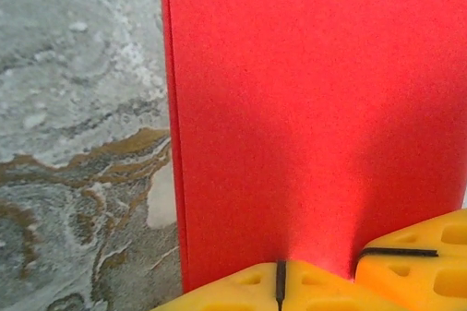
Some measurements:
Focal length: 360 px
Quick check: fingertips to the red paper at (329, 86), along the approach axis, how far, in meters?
0.012 meters

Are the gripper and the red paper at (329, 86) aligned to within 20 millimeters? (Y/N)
N

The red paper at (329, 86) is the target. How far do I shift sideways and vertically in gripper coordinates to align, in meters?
0.011 meters right / 0.048 meters up

